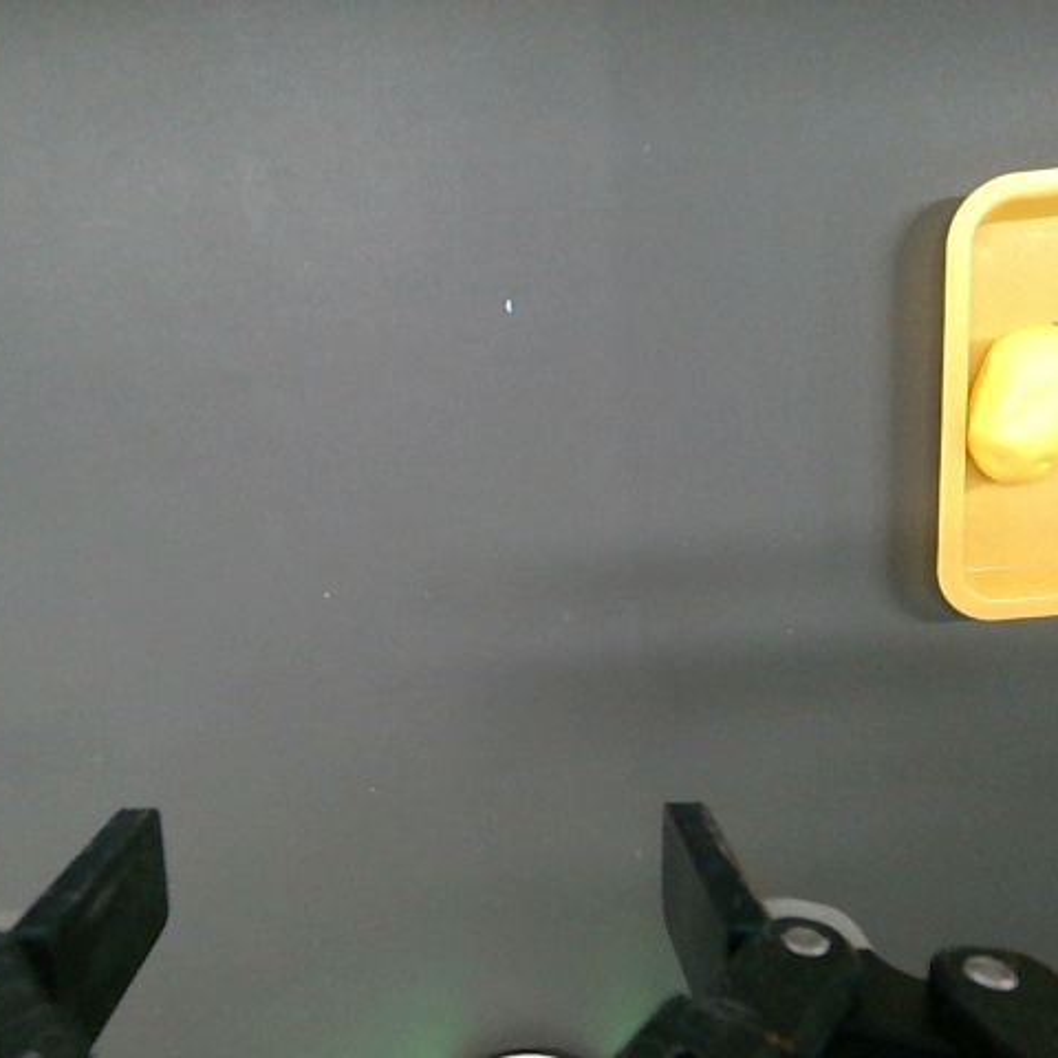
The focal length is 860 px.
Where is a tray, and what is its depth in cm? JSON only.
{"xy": [1052, 243], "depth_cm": 50.1}
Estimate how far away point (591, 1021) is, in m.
0.647
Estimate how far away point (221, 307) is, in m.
0.528
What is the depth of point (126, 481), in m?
0.557
